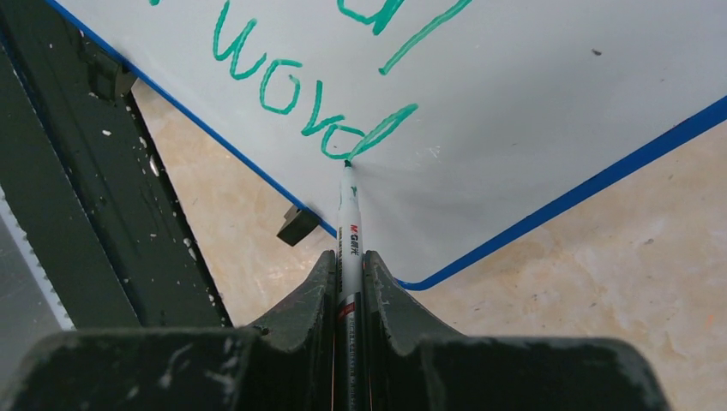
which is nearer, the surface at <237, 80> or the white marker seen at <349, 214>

the white marker seen at <349, 214>

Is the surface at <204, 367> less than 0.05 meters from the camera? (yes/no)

yes

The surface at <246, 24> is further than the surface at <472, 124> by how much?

0.026 meters

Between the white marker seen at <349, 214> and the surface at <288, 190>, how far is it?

0.081 meters

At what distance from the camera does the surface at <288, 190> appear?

0.220 meters

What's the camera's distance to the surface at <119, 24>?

0.200 meters

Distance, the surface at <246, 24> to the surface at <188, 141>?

0.124 meters

